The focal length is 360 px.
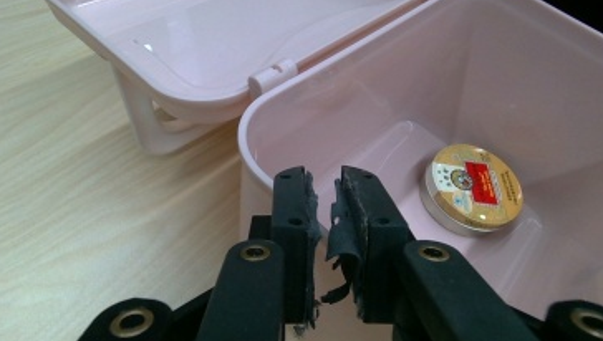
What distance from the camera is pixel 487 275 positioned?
9.87 inches

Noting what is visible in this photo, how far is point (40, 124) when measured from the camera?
257 millimetres

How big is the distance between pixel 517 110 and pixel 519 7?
2.70 inches

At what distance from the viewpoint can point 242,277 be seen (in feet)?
0.21

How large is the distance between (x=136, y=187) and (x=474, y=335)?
0.24 m

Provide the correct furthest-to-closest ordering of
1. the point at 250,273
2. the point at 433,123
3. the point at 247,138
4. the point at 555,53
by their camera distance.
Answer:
the point at 433,123, the point at 555,53, the point at 247,138, the point at 250,273

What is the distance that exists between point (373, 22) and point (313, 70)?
0.07m

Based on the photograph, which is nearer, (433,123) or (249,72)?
(249,72)

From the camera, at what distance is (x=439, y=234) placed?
0.26 metres

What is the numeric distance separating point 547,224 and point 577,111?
9.1 cm

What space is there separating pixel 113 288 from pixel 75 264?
29 millimetres

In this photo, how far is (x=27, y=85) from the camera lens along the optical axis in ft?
0.91

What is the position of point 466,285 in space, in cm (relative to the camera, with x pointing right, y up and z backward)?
(2.9, -2.0, -6.3)

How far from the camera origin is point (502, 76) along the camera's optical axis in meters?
0.25

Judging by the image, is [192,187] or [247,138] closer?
[247,138]

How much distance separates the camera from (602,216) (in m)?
0.25

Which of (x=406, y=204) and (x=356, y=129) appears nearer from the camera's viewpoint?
(x=356, y=129)

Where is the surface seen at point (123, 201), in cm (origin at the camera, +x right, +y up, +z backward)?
(-11.9, -2.0, -23.6)

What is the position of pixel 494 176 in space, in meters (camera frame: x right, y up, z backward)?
(0.144, -0.004, -0.270)

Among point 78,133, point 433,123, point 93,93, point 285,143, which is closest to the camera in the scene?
point 285,143

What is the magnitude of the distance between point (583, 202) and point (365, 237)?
254 millimetres

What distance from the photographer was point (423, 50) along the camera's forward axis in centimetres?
23.7

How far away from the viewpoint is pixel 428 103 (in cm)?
30.1
